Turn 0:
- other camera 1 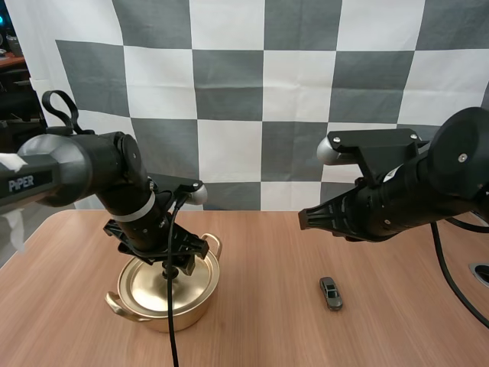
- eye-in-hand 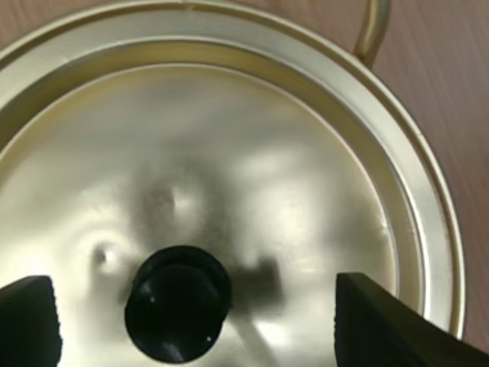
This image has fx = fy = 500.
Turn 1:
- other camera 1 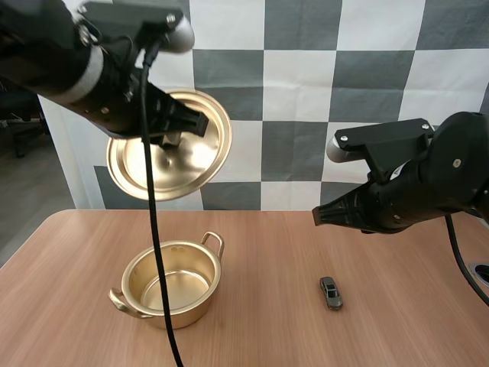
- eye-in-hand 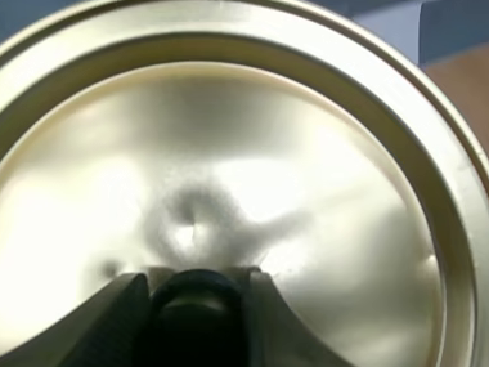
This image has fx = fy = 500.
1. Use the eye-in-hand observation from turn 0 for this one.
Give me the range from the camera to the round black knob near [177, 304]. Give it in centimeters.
12.3
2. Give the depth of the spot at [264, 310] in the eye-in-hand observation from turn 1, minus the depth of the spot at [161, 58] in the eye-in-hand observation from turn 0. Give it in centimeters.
-5.4
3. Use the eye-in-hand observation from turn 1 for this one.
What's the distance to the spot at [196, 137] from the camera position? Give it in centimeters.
14.9
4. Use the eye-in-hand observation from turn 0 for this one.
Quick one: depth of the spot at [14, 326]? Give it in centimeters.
10.2
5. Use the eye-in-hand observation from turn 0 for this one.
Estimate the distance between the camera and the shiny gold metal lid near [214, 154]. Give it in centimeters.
15.2
